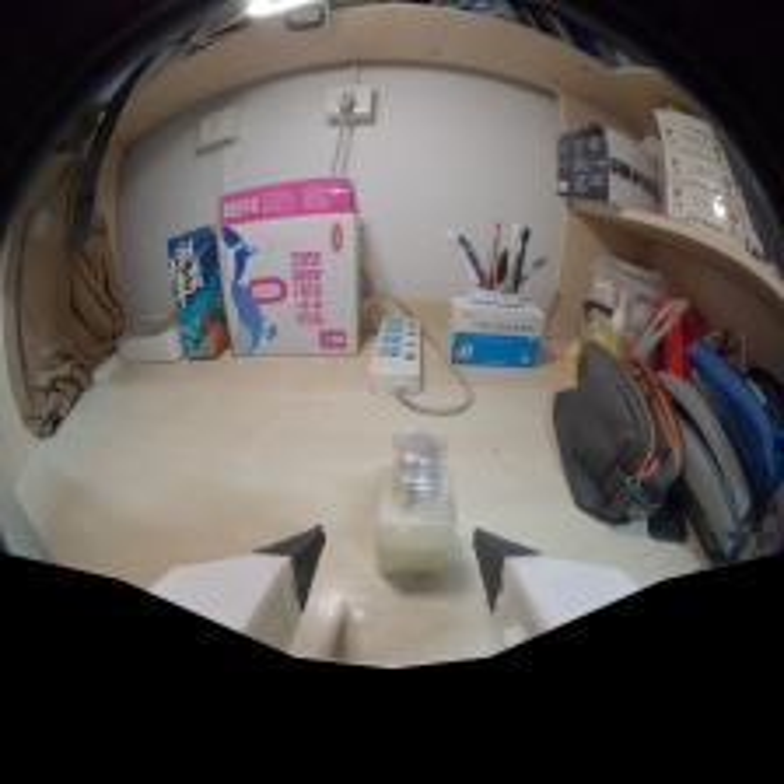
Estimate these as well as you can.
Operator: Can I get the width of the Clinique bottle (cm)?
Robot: 4.3
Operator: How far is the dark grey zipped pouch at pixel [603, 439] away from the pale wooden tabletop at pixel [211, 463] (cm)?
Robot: 38.7
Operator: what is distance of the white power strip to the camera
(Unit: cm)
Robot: 43.0
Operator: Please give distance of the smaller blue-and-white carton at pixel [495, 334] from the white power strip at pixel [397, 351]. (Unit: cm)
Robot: 15.3
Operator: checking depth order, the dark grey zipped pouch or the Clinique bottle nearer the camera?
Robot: Clinique bottle
